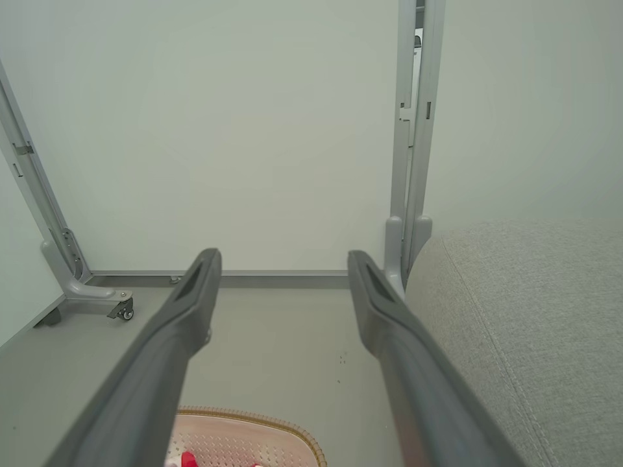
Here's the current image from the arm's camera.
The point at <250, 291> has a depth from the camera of 954 millimetres.
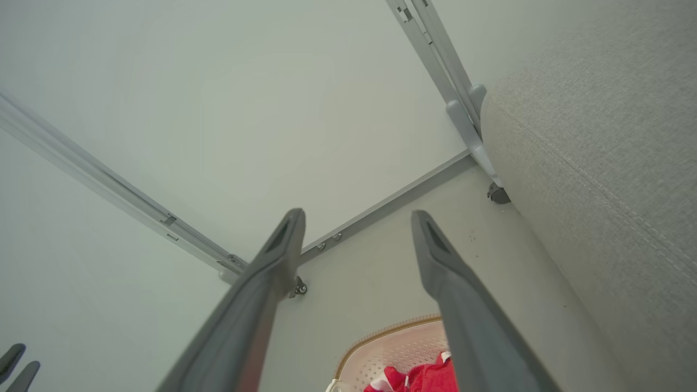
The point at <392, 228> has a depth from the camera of 898 millimetres.
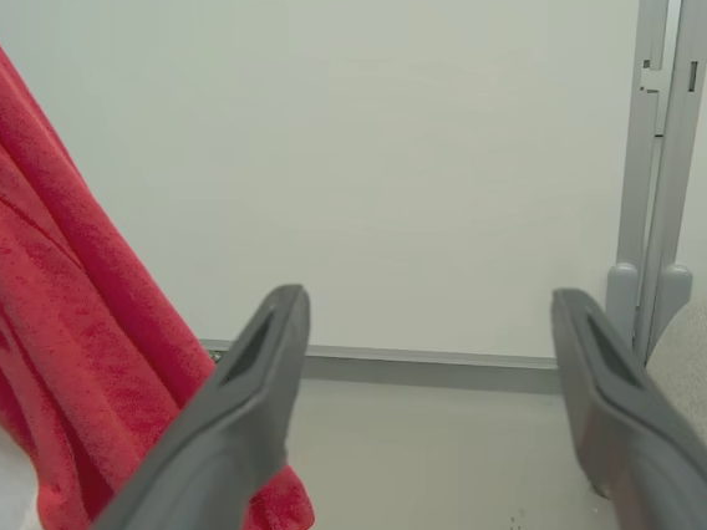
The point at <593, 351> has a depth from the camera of 92 millimetres.
